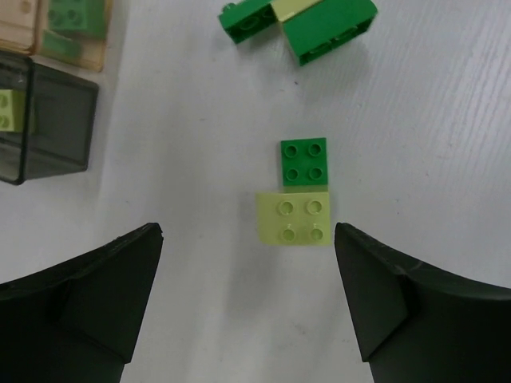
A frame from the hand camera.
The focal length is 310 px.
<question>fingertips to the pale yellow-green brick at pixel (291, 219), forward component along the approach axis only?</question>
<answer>Close to 2.2 centimeters.</answer>
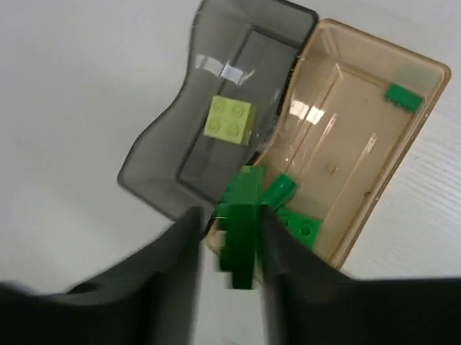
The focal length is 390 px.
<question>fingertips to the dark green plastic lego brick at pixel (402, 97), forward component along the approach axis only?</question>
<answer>Close to 11.9 centimeters.</answer>
